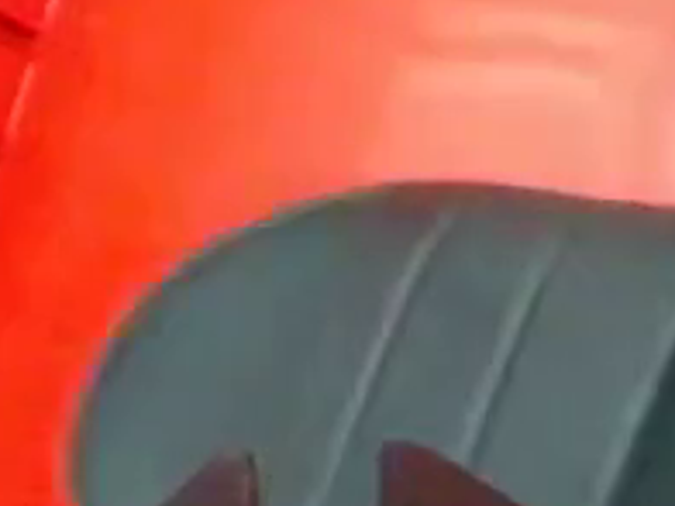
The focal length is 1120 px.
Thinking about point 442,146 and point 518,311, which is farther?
point 442,146

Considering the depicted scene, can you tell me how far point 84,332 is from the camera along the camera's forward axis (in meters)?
0.27

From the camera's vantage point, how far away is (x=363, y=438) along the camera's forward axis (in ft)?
0.57

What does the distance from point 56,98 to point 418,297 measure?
0.459 ft

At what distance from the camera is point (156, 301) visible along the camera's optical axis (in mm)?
223

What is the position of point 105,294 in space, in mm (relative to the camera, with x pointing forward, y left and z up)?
(267, 57, -10)

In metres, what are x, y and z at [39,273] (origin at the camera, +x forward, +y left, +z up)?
(0.276, 0.075, -0.005)

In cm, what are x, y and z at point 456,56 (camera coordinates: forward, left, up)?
(24.3, -2.4, 4.1)

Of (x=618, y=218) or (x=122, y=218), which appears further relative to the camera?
(x=122, y=218)

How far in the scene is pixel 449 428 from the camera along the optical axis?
16.8 centimetres

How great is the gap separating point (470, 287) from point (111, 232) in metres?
0.12

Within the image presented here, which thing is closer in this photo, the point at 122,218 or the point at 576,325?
the point at 576,325

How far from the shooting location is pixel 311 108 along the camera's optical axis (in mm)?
254

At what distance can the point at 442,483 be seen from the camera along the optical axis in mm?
95

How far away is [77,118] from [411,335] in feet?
0.44

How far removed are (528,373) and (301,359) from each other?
4.3cm

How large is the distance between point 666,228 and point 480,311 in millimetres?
30

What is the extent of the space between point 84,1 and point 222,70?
1.88 inches

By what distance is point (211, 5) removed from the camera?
0.886 feet

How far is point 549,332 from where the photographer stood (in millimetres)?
167

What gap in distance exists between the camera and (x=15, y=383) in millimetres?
272
